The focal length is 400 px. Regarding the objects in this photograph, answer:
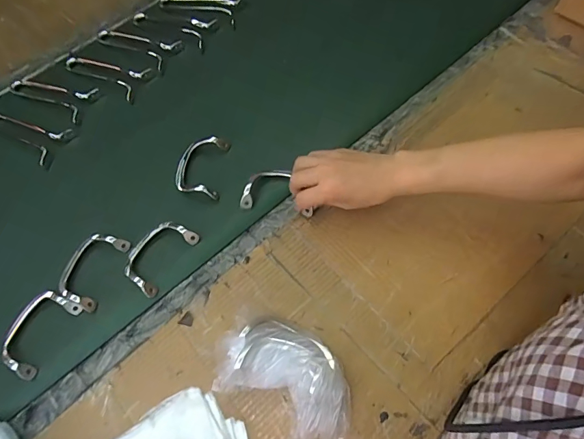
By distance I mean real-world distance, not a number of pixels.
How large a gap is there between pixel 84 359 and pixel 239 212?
266 mm

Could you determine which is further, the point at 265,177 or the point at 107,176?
the point at 107,176

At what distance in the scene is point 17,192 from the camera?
631 millimetres

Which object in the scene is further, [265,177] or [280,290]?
[265,177]

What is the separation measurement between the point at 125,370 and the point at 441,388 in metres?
0.366

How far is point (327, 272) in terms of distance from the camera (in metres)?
0.515

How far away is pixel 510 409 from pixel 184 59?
2.277 feet

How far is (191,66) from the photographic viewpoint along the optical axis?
0.714m

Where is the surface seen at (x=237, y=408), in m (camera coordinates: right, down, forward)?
(-0.061, 0.213, 0.447)

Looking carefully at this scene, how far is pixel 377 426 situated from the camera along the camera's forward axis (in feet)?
1.401

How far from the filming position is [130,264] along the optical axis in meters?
0.519

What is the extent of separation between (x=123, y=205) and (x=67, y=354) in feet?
0.834

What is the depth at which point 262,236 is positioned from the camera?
1.783ft

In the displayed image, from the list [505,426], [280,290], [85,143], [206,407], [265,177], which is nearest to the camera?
[505,426]

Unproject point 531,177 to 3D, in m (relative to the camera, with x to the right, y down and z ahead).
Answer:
(0.247, -0.043, 0.416)

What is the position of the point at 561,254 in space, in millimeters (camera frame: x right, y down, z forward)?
(334, 44, 498)

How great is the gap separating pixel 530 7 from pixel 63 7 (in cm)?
86.3

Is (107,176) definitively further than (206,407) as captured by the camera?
Yes

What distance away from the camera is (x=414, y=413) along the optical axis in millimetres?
432

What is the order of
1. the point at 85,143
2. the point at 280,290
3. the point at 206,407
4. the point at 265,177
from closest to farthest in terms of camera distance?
1. the point at 206,407
2. the point at 280,290
3. the point at 265,177
4. the point at 85,143

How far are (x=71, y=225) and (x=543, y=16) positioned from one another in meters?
0.848

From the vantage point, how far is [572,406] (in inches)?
8.81

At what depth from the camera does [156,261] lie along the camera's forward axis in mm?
524
